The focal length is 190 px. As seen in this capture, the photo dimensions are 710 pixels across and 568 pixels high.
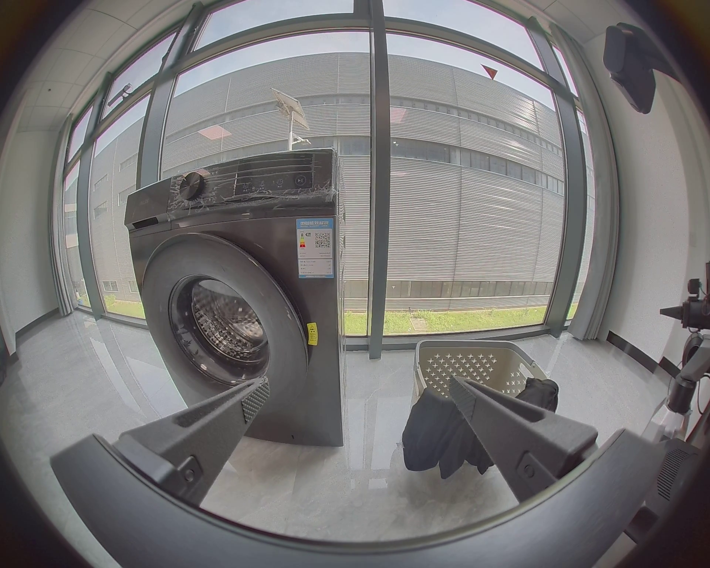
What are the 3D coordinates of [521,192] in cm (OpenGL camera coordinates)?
(104.5, 57.2, -90.0)

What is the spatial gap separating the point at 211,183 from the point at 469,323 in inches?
56.20

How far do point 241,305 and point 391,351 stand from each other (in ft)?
2.964

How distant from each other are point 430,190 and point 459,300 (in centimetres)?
67.0

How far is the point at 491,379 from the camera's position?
0.565 metres

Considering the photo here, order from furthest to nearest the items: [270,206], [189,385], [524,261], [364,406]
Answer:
[524,261], [364,406], [189,385], [270,206]

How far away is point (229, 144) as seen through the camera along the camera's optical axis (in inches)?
31.79

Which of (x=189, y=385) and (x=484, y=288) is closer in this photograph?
(x=189, y=385)

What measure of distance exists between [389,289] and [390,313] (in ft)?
0.477

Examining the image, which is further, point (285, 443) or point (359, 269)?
point (359, 269)

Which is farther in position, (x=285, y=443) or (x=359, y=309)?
(x=359, y=309)

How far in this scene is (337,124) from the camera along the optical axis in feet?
2.637

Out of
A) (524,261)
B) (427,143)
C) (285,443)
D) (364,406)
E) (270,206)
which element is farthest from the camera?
(524,261)

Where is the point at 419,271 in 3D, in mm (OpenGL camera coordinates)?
(361, 64, -1046)

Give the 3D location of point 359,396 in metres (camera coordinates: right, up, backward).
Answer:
(0.020, -0.494, -0.761)

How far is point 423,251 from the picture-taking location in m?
1.012

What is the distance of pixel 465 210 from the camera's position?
3.093 feet

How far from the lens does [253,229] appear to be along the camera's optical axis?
0.321 metres

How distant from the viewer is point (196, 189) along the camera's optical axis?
0.286 metres

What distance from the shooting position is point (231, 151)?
2.699ft

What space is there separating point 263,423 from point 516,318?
164.7 cm

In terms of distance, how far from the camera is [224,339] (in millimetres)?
479

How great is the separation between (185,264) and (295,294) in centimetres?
24.6
